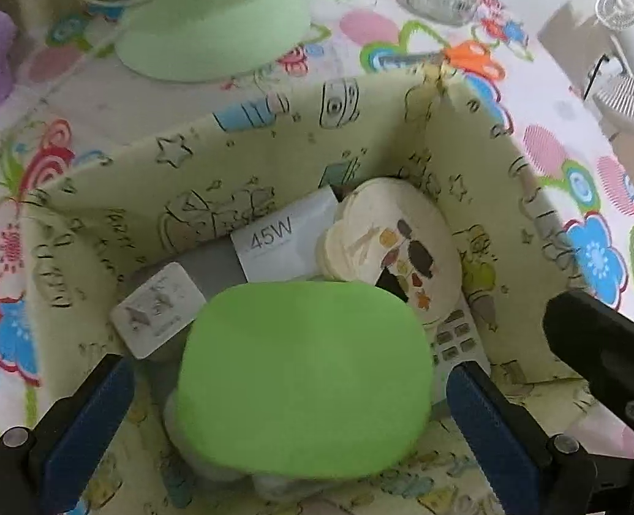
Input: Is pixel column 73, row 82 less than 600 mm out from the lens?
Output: Yes
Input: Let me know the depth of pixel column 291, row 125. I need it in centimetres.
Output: 13.7 cm
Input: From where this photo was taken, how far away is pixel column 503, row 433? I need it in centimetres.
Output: 7.3 cm
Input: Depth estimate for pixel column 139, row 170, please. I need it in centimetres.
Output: 12.2 cm
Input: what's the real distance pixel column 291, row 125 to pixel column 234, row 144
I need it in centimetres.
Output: 2.3 cm
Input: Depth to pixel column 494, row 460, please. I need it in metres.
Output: 0.074 m
